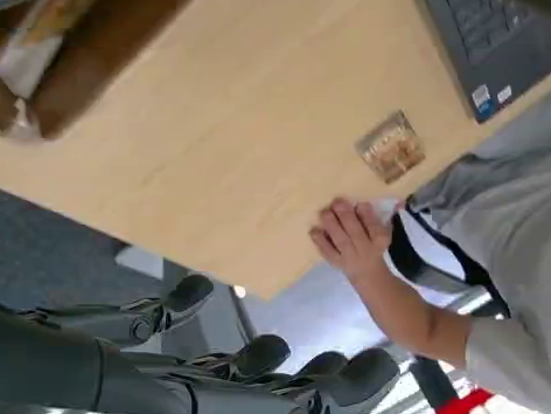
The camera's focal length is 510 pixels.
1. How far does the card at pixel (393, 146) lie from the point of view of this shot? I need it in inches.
21.6 inches
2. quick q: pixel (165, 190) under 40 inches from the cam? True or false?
true
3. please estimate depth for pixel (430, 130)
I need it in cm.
56.3 centimeters
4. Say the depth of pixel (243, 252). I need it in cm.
58.9 centimeters
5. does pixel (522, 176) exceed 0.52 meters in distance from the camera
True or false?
true
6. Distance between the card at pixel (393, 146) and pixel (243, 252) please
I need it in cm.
20.5 centimeters
